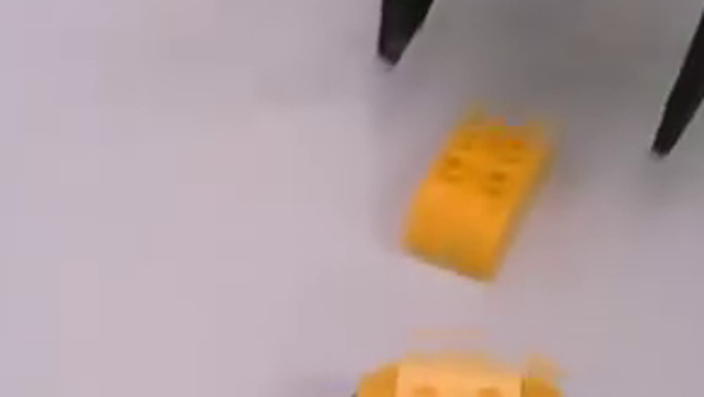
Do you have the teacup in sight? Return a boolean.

False

Where in the image do you see any block, and how far from the camera (in centimetres)? Write 'unknown' for anything that's not in the picture.

x=477, y=192, 30.5 cm

